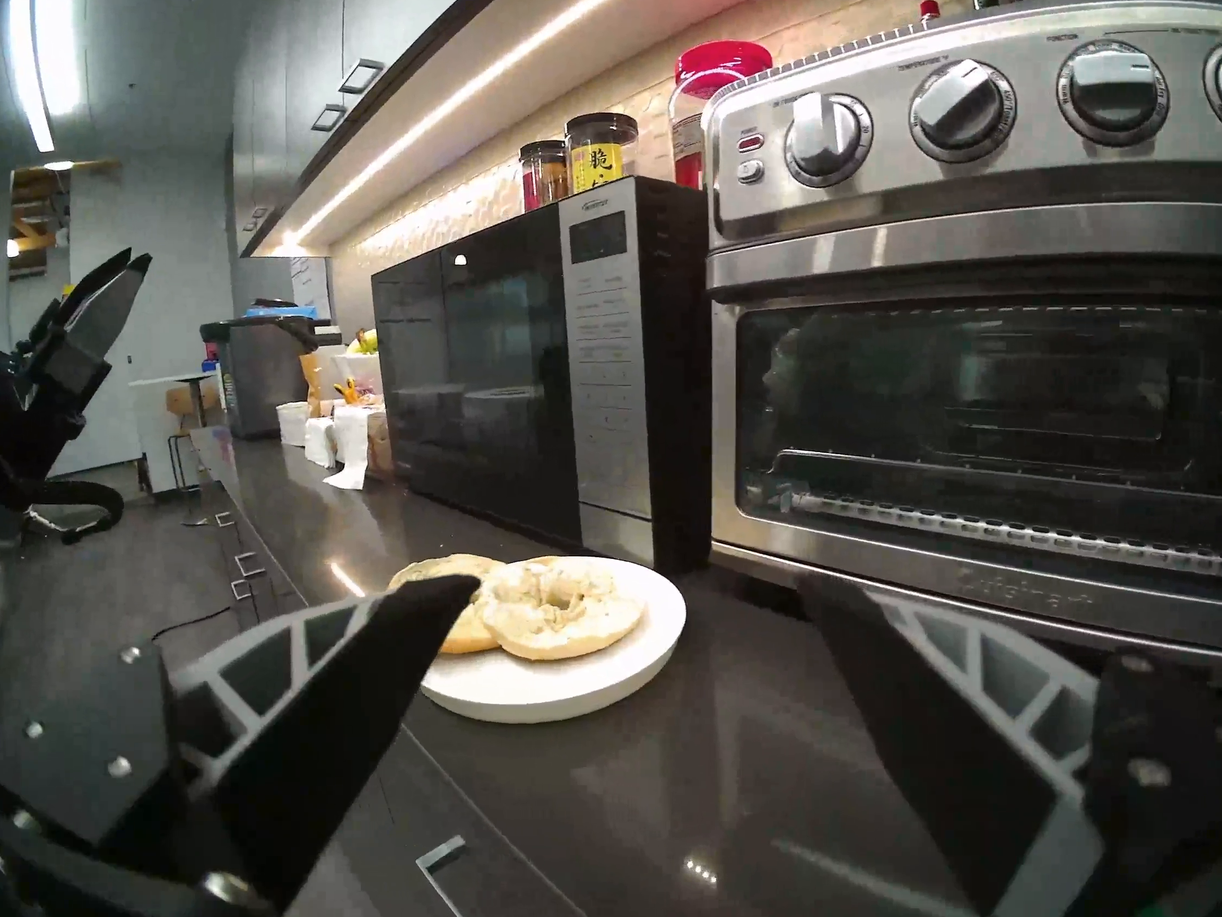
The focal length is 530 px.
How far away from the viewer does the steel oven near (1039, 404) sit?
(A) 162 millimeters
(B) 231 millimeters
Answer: B
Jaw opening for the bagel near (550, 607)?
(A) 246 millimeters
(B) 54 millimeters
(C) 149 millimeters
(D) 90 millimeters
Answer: D
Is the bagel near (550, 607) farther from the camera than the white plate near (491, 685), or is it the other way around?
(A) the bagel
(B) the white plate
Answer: A
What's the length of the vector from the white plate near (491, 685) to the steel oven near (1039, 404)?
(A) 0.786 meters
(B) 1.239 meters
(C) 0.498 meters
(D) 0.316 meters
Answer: D
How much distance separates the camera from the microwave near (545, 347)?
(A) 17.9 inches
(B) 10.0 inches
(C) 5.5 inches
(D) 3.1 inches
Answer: A
